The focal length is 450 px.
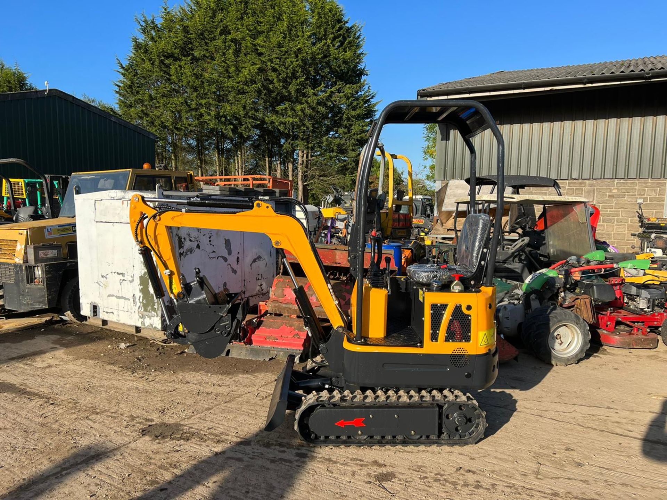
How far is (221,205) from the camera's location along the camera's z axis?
3.95 metres

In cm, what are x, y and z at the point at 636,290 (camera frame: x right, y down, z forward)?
(421, 56, 623)

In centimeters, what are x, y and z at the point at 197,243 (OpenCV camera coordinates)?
(-180, -9, 595)

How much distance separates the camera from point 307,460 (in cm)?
337

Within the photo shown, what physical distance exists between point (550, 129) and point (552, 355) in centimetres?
836

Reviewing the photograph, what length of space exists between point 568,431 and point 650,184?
9.92m

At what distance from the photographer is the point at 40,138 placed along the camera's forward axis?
16.1 metres

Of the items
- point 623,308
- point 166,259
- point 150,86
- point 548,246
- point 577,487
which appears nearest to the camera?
point 577,487

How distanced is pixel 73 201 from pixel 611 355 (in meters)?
8.94

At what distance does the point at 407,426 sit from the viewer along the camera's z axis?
3451 millimetres

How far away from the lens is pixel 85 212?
6203mm

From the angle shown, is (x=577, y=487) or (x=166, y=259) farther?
(x=166, y=259)

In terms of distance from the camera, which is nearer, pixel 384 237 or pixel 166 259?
pixel 166 259

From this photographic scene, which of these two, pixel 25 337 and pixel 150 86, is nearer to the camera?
pixel 25 337

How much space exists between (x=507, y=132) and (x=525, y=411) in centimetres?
969

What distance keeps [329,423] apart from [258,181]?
1236 centimetres

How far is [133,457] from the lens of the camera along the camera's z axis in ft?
11.0

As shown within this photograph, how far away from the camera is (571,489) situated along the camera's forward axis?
304cm

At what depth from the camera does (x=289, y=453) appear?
3.45 m

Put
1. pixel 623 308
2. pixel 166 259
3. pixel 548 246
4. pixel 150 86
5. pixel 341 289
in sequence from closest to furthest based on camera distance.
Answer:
pixel 166 259 → pixel 341 289 → pixel 623 308 → pixel 548 246 → pixel 150 86

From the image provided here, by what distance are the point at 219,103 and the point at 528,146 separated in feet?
64.2

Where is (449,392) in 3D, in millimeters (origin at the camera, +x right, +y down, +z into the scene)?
(921, 1135, 3586)

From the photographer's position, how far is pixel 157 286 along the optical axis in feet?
13.7
